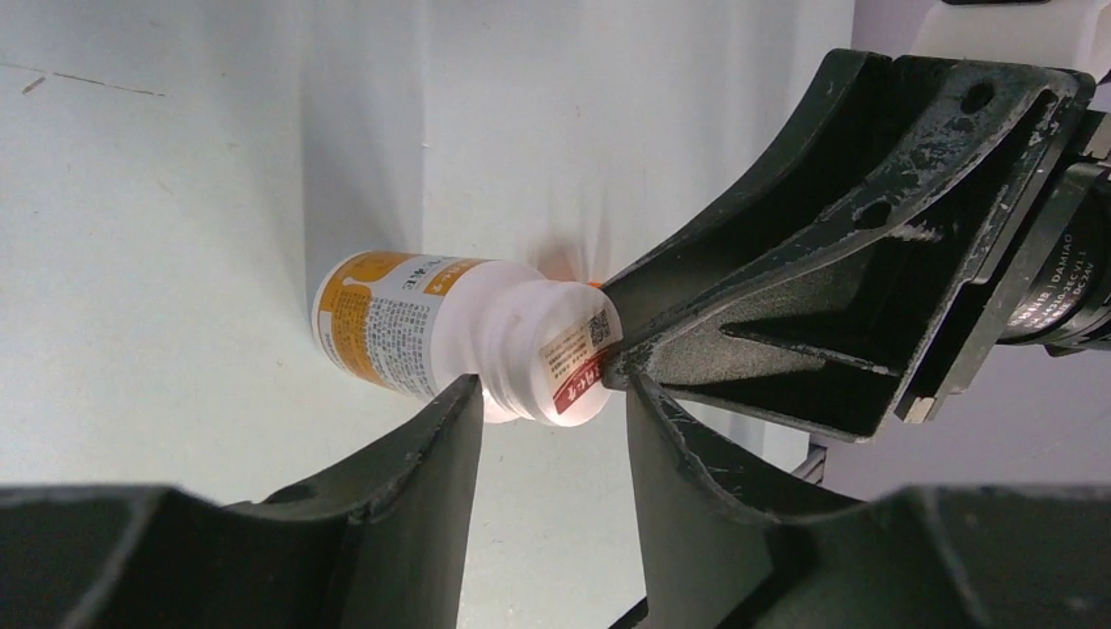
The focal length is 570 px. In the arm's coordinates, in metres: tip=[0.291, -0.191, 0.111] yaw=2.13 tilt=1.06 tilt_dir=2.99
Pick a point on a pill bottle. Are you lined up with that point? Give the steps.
Pill bottle: pixel (426, 320)
Where the gripper would land, going straight down: (553, 387)
Gap right in the picture ~ -0.012 m
Gap up in the picture ~ 0.015 m
Picture right, in the arm's axes = (cos(yaw), sin(yaw)) = (cos(2.13), sin(2.13)) = (-0.531, 0.848)
Picture up, in the arm's axes = (-sin(yaw), cos(yaw)) = (-0.848, -0.531)
Move = gap right * picture right + gap up * picture up = -0.012 * (-0.531, 0.848) + 0.015 * (-0.848, -0.531) = (-0.006, -0.018) m
New position = tip + move = (0.291, -0.191) + (-0.006, -0.018) = (0.285, -0.209) m
Length of the move = sqrt((-0.006)**2 + (-0.018)**2) = 0.019 m
Lined up (within 0.02 m)? 0.019 < 0.02, so yes
